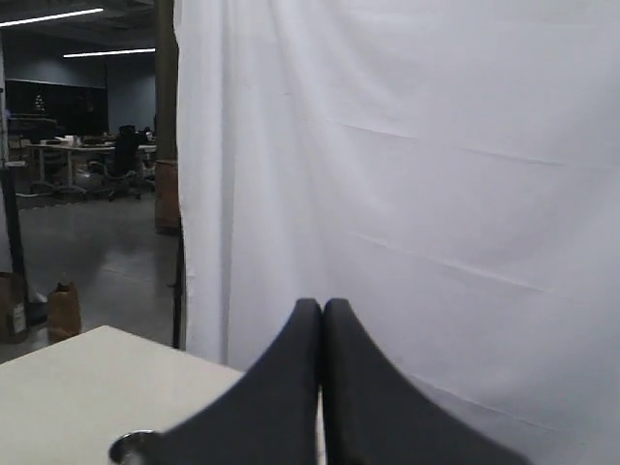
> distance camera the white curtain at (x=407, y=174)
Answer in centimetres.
104.7 centimetres
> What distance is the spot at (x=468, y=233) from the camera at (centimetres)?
101.1 centimetres
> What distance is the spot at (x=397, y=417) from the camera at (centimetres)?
6.8 centimetres
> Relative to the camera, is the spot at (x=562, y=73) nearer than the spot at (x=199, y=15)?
yes
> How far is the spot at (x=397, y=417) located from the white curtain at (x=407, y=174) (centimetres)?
100.7 centimetres
